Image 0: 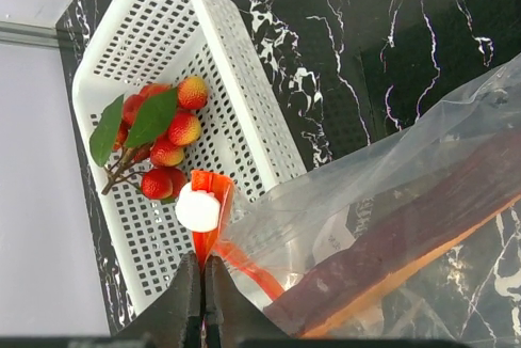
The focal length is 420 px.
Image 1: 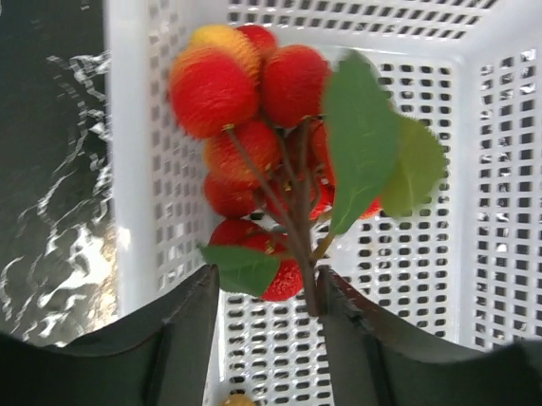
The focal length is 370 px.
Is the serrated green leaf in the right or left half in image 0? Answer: left
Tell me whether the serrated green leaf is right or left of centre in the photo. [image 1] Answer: right
